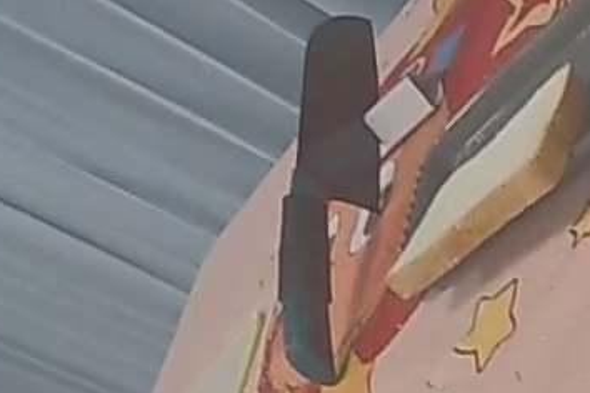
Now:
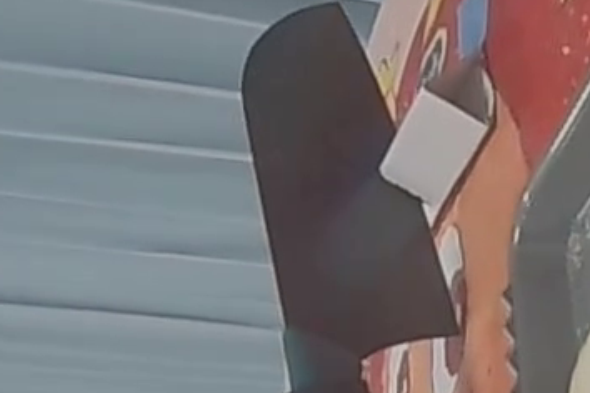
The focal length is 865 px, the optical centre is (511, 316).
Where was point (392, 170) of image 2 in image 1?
[371, 119]
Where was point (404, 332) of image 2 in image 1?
[354, 200]
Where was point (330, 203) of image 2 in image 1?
[334, 125]
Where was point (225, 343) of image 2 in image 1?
[107, 280]
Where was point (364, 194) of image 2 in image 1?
[352, 126]
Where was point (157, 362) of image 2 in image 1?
[38, 276]
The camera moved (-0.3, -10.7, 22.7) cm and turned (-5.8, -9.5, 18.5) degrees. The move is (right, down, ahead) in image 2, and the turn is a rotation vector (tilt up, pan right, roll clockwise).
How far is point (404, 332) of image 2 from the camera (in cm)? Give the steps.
Match in image 1: (354, 200)
Lens distortion: small
With the camera's turn undone = (354, 200) rotated by (5.8, 9.5, -18.5) degrees = (453, 147)
Disparity in y = 147 - 332 = -185 px
Pixels from centre = 147 - 316 = -169 px
Depth = (focal length * move down - pixels from centre * move ahead) / disparity = (865 * (-10.7) - (-169) * 22.7) / (-185) = (-9255.5 - (-3836.3)) / (-185) = -5419.2 / (-185) = 29.3 cm
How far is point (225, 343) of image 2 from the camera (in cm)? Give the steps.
Match in image 1: (107, 280)
Lens distortion: too large to triangulate
Depth by eye ~ 222.9 cm
